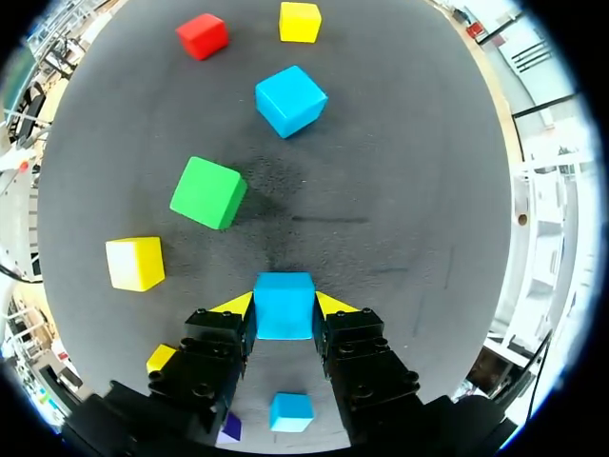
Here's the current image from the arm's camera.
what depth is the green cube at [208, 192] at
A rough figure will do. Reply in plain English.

The z-distance from the camera to the green cube at [208, 192] is 4 inches.

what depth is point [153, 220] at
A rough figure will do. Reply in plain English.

The z-distance from the camera to point [153, 220] is 5 inches.

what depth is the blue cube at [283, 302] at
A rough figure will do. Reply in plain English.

The z-distance from the camera to the blue cube at [283, 302] is 4 inches.

